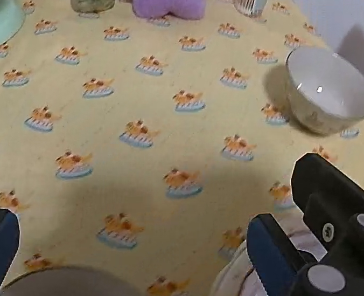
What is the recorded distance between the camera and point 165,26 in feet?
1.656

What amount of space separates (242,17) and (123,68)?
0.257 metres

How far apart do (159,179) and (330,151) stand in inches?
8.98

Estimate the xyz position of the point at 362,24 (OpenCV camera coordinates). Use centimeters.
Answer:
(49.5, -31.1, 75.0)

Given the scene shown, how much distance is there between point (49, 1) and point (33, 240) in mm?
430

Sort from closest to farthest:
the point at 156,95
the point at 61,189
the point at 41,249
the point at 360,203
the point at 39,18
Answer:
the point at 360,203, the point at 41,249, the point at 61,189, the point at 156,95, the point at 39,18

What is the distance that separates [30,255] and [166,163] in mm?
171

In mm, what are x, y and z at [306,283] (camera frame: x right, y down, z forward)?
(24, 25, 56)

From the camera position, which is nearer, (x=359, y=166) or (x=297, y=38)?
(x=359, y=166)

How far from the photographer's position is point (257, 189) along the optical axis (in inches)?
14.04

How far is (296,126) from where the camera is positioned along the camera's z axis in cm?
41.9

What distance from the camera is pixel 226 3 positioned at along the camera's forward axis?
57.7 centimetres

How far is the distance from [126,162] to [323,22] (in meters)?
0.644

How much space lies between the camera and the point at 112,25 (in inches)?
19.16

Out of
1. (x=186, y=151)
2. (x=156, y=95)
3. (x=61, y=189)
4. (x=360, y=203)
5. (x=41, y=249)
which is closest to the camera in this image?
(x=360, y=203)

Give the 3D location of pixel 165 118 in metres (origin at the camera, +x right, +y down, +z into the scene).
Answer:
(-0.019, -0.035, 0.395)

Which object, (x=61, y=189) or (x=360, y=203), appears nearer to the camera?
(x=360, y=203)

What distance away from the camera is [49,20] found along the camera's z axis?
479 mm

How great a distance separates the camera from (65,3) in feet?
1.684

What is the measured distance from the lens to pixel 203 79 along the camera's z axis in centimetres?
44.3

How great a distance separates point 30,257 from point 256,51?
42.9 cm

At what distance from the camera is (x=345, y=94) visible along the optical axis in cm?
41.3

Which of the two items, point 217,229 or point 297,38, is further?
point 297,38
